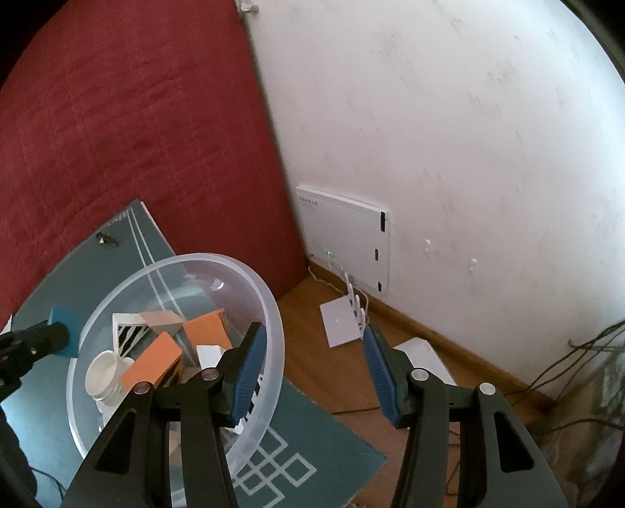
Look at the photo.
The spot at pixel (x=506, y=152) sits 12 inches from the camera.
The distance from the camera to the spot at pixel (x=449, y=91) minus the distance to the spot at pixel (x=156, y=443) comes out to 11 inches.
The z-distance from the camera to the spot at pixel (x=280, y=255) is 42 inches.
